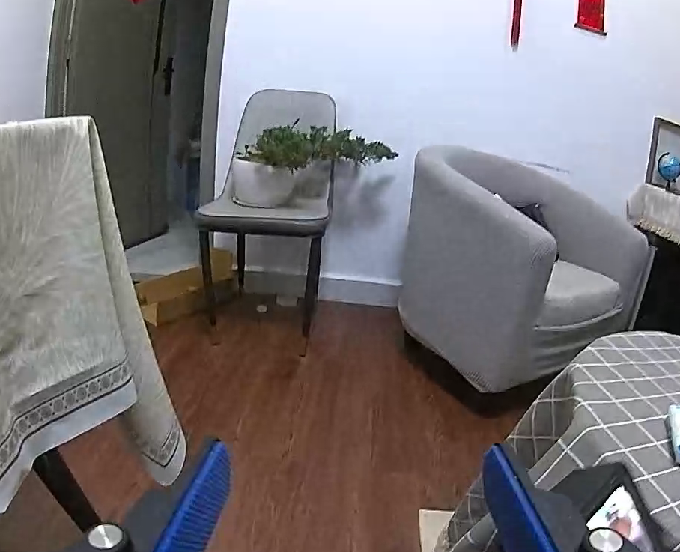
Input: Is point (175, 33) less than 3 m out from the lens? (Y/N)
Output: Y
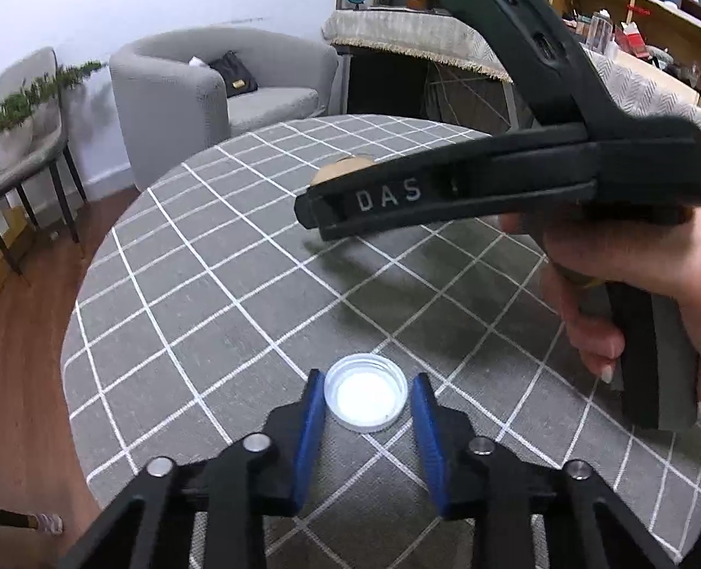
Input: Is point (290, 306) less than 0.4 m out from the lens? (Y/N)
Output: Y
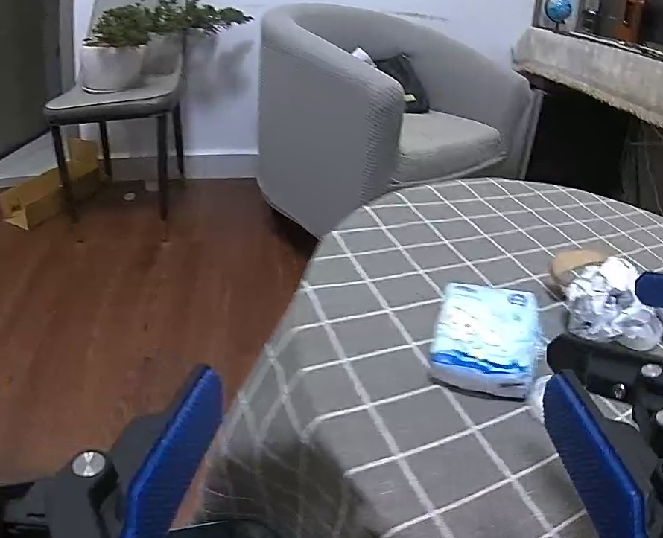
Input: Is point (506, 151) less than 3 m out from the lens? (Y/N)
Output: Y
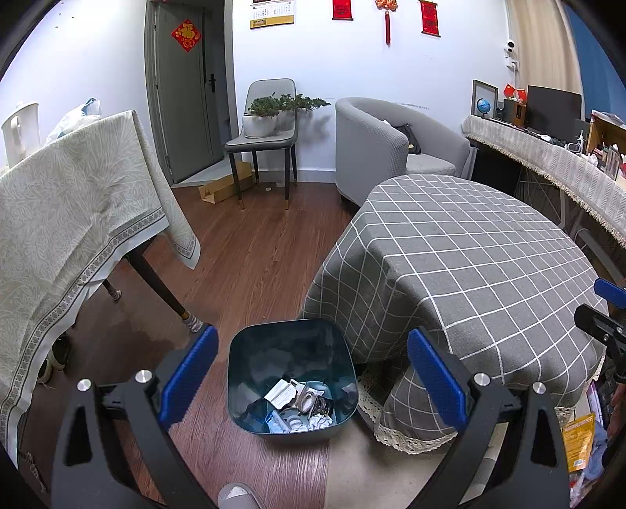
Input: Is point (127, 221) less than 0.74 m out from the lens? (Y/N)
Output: Y
